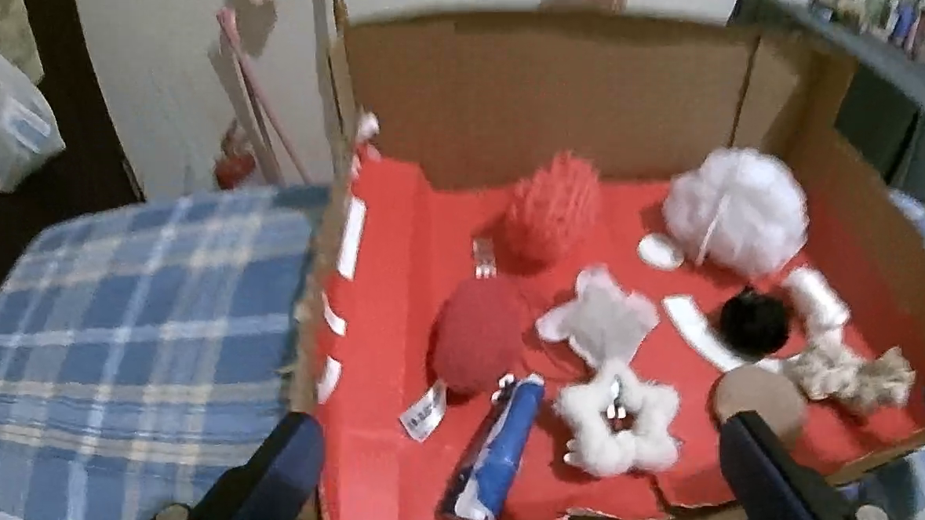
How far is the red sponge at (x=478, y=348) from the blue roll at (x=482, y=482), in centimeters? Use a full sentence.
The vector from the red sponge at (x=478, y=348) to the blue roll at (x=482, y=482) has a length of 6.5 cm.
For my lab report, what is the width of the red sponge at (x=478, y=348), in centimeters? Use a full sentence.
A grasp on the red sponge at (x=478, y=348) requires a jaw opening of about 4.3 cm.
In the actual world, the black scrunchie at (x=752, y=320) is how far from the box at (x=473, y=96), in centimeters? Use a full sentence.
The segment joining the black scrunchie at (x=752, y=320) and the box at (x=473, y=96) has a length of 22.1 cm.
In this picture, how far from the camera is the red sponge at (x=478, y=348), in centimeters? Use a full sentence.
The distance between the camera and the red sponge at (x=478, y=348) comes out to 22.4 cm.
